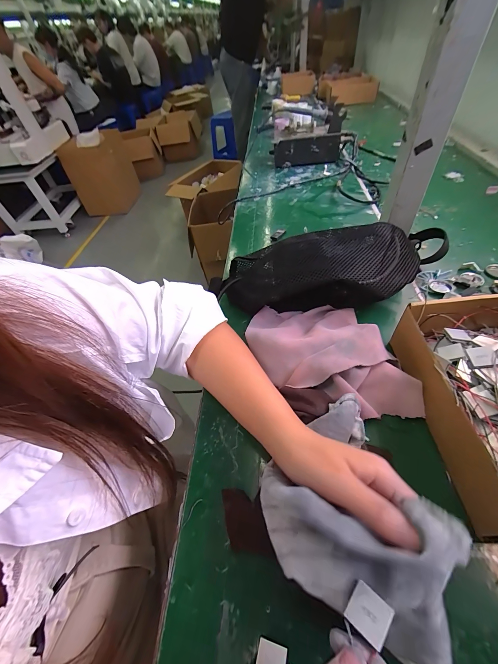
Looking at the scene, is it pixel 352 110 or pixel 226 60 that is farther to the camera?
pixel 226 60

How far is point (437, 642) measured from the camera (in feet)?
0.494

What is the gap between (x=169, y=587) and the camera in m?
0.215

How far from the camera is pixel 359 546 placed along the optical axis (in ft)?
0.477

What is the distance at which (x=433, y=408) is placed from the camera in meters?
0.239

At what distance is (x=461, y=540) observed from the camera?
0.449 ft

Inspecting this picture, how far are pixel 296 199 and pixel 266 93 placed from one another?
1.506m

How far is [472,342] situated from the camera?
0.863 feet

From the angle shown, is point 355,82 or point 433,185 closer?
point 433,185

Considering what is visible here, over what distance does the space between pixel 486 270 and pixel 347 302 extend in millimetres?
270

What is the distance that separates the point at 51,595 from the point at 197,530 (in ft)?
0.357

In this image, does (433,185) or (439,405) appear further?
(433,185)

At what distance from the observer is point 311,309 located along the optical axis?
371mm

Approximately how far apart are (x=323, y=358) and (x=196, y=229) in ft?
4.348

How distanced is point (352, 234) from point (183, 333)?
0.866 ft

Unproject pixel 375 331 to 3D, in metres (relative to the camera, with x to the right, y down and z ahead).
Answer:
(0.141, -0.001, 0.292)

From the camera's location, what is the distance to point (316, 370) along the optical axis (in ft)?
0.902

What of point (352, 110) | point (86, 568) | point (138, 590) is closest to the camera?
point (86, 568)

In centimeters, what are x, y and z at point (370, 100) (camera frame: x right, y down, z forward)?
(59.7, -114.0, 129.3)

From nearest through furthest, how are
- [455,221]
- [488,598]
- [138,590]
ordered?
1. [488,598]
2. [138,590]
3. [455,221]

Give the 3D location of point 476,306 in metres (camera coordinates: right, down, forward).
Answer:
(0.250, -0.028, 0.288)

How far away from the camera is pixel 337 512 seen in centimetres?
16.5

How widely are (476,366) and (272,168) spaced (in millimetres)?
745
